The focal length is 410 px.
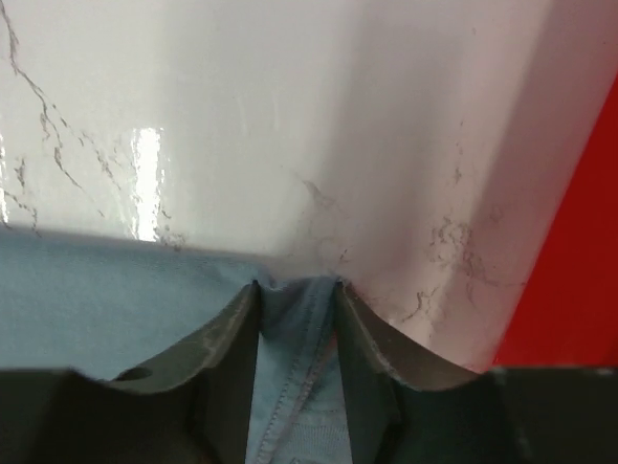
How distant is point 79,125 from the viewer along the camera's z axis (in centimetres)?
13.8

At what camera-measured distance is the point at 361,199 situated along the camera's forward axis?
0.144m

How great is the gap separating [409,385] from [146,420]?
39 mm

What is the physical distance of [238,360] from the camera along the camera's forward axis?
116 mm

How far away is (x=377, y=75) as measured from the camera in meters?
0.131

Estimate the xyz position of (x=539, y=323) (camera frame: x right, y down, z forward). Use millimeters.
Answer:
(77, 30, 136)

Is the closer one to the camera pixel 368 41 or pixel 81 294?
pixel 368 41

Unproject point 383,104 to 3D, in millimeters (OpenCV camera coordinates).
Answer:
(24, -42, 134)

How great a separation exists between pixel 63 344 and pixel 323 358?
0.351ft

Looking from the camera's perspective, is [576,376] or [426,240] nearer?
[576,376]

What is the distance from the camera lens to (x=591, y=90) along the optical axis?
0.431 feet

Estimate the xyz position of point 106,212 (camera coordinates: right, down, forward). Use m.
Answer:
(-0.074, -0.007, 0.148)

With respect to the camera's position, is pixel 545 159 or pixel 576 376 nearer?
pixel 576 376

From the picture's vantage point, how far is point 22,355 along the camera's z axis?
168 mm

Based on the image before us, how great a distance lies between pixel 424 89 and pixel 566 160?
0.179ft

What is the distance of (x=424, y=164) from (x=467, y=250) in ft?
0.119

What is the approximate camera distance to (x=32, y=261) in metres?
0.154

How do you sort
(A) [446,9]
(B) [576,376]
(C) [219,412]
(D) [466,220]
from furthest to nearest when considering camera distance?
(D) [466,220] > (A) [446,9] > (C) [219,412] > (B) [576,376]

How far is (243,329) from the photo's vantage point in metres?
0.118

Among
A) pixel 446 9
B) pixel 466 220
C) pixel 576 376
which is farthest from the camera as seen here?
pixel 466 220

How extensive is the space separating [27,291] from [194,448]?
0.410ft

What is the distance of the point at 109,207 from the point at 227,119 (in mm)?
55

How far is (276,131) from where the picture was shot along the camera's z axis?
13.8cm
